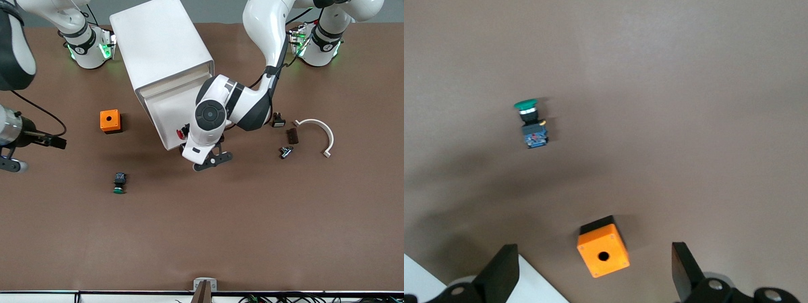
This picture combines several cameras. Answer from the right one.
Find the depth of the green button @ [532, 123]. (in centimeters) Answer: About 44 centimeters.
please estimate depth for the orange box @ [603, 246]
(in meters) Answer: About 0.46 meters from the camera.
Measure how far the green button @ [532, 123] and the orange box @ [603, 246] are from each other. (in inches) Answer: approx 10 inches
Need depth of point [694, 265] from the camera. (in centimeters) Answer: Depth: 12 centimeters.
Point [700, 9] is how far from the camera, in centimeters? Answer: Estimated at 41 centimeters.
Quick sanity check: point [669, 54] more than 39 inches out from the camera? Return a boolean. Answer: False
